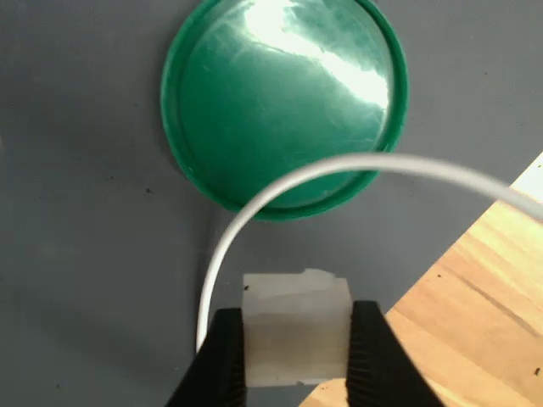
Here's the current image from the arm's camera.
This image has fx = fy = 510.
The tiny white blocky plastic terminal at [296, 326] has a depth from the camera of 11.1cm.
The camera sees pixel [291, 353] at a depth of 11.3cm.
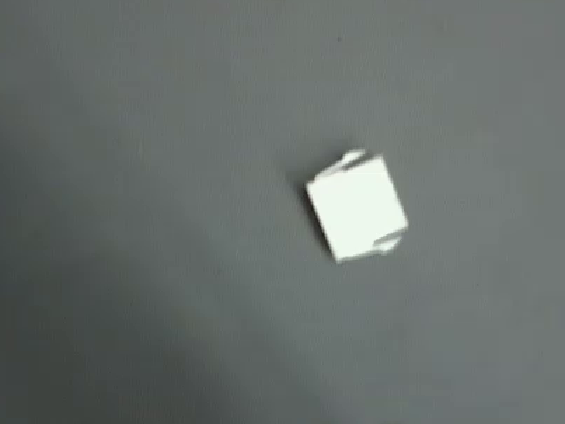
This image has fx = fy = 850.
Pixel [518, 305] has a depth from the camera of 25.9cm.
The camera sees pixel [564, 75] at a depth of 25.6cm.
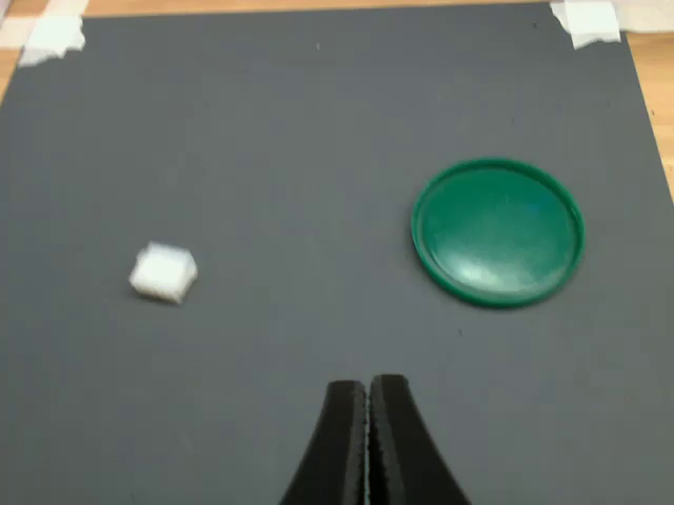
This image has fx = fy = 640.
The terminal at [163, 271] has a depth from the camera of 31.8cm.
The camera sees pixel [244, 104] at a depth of 38.8cm.
